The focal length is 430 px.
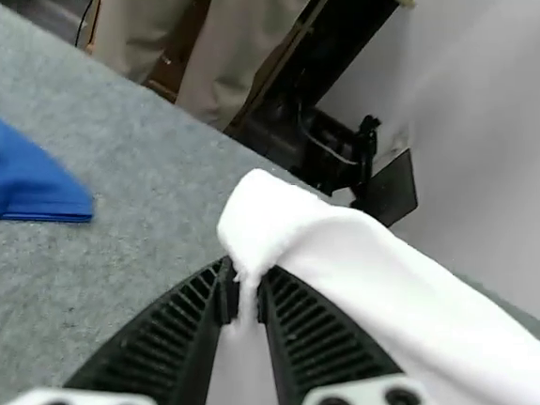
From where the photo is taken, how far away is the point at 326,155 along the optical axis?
1.36m

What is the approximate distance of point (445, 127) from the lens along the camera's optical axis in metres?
1.09

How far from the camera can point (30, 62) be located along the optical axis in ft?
1.68

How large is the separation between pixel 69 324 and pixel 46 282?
0.04m

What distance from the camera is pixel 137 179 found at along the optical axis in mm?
482

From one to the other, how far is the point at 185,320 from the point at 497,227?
0.90 meters

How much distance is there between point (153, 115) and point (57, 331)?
29.3cm

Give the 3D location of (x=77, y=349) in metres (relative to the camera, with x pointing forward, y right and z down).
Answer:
(0.360, -0.162, 0.123)

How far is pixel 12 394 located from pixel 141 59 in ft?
2.16

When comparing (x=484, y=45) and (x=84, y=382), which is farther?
(x=484, y=45)

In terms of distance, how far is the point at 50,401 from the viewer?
0.234 ft

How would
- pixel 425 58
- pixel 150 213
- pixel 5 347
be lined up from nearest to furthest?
1. pixel 5 347
2. pixel 150 213
3. pixel 425 58

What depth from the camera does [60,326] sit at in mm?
365

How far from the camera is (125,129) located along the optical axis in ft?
1.69

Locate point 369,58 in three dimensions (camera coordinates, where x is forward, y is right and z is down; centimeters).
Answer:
(136.1, 31.6, -45.6)

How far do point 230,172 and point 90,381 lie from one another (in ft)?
1.56

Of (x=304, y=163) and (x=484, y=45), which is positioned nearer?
(x=484, y=45)

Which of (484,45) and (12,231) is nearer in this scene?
(12,231)

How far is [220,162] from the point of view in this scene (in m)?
0.55

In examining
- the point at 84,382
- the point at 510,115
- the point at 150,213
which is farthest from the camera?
the point at 510,115

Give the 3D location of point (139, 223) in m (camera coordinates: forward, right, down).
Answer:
(0.451, -0.138, 0.022)

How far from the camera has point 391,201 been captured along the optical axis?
114.3 centimetres

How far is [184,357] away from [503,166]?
0.96 meters
